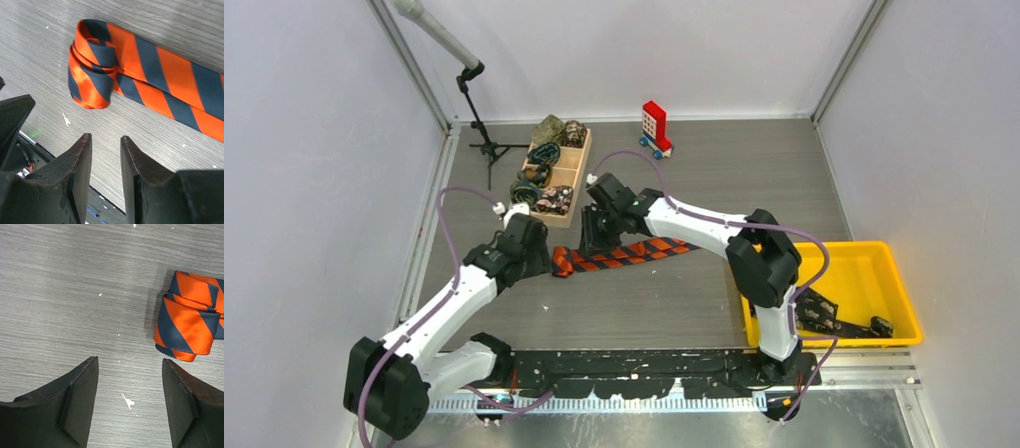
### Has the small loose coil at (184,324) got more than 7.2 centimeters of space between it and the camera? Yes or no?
yes

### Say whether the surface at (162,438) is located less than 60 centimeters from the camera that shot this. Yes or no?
yes

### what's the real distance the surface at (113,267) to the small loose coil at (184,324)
8.9 centimeters

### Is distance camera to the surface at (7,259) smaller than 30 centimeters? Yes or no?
yes

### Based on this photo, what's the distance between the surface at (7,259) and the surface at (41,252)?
3.3 centimeters

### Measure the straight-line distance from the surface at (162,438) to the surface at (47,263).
24.1 centimeters

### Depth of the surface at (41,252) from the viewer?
19.8 centimeters

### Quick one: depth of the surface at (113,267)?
19.9 centimeters

